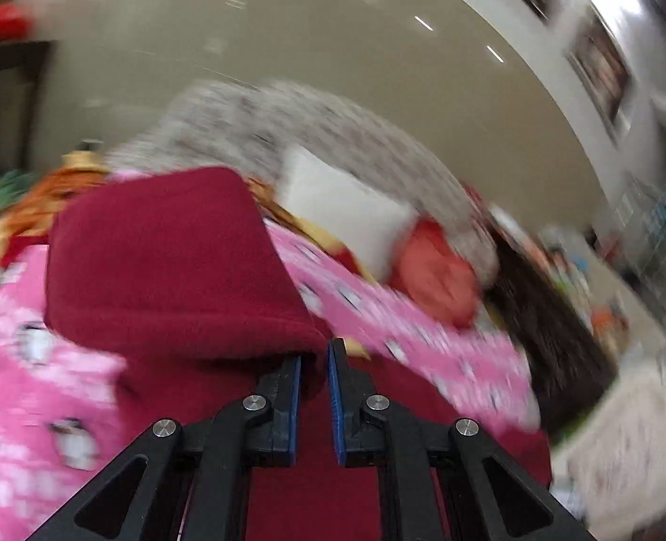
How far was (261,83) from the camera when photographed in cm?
90.0

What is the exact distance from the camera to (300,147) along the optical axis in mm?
785

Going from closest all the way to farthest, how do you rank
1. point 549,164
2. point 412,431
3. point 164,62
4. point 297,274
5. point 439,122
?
point 412,431 < point 297,274 < point 164,62 < point 439,122 < point 549,164

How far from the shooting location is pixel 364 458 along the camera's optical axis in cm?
6.2

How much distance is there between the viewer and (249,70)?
864mm

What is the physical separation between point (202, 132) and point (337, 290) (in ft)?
1.97

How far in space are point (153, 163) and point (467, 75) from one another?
49.23 inches

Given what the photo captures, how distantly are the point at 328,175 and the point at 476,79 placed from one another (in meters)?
0.89

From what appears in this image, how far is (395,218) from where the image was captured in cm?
86.1

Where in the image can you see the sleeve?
(165, 262)

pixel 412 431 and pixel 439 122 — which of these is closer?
pixel 412 431

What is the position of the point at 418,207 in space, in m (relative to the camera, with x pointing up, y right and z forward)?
(0.212, 0.291, 0.944)

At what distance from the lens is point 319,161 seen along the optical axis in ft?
2.61

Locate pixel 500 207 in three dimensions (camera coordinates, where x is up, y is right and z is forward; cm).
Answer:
(33.7, 89.3, 134.4)

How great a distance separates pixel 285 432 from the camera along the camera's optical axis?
0.07m

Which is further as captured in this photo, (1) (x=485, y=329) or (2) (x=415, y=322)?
(1) (x=485, y=329)

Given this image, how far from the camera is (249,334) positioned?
0.09 m
